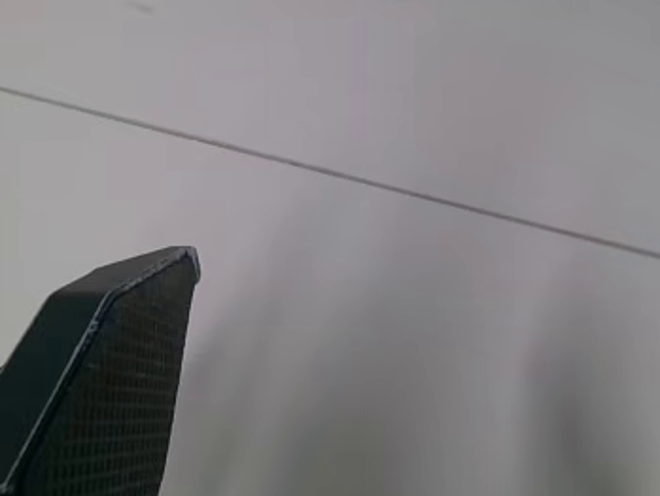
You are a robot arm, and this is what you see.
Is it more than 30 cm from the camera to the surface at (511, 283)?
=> No.
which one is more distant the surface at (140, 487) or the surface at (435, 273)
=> surface at (435, 273)
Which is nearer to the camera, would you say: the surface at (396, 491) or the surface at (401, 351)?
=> surface at (396, 491)
